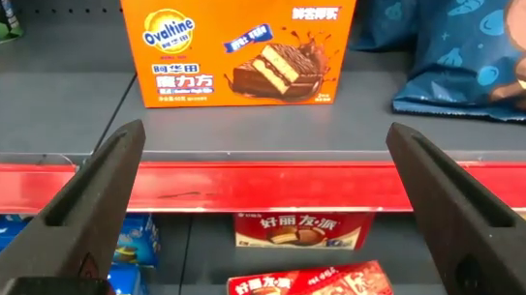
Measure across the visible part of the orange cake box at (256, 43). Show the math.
Actual span ≈ 20.4 cm
Edges: (130, 43), (346, 43)
Apparent span = 346 - 130 = 216 px
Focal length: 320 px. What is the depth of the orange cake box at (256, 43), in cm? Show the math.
Depth = focal length × actual span / apparent span = 320 × 20.4 / 216 = 30.2 cm
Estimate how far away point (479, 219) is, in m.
0.079
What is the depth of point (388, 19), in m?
0.391
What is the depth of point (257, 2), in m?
0.275
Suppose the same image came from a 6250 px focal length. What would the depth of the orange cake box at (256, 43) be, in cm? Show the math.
Depth = focal length × actual span / apparent span = 6250 × 20.4 / 216 = 590.3 cm
